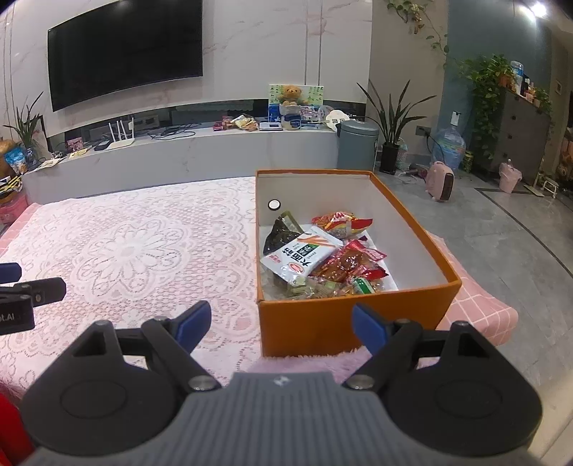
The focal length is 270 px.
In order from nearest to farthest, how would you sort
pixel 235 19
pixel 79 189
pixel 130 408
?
pixel 130 408 < pixel 235 19 < pixel 79 189

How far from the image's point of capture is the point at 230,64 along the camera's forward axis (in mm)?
1495

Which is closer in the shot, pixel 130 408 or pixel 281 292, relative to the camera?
pixel 130 408

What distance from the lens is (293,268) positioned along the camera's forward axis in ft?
1.159

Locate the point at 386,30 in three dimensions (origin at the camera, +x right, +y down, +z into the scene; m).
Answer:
(0.784, -1.599, 1.445)

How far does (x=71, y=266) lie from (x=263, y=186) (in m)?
0.410

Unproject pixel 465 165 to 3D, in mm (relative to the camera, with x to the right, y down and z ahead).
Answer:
(1785, -747, 2108)

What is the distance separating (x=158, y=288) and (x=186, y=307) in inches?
2.51

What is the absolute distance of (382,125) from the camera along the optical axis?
1.772 meters

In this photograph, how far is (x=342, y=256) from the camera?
15.41 inches

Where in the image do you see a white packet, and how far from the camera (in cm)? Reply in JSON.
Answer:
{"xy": [301, 252], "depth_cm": 38.1}

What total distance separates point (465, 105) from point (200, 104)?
2.311m

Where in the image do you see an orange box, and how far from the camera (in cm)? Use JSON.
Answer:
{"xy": [315, 322], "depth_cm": 24.1}

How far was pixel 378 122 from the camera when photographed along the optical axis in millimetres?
1829

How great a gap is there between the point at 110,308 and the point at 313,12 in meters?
2.011

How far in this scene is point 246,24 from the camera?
4.373 ft

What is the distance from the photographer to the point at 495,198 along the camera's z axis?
173.5 centimetres

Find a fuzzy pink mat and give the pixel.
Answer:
[343, 362]

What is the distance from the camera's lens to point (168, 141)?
151.1 centimetres

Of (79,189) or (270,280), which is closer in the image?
(270,280)
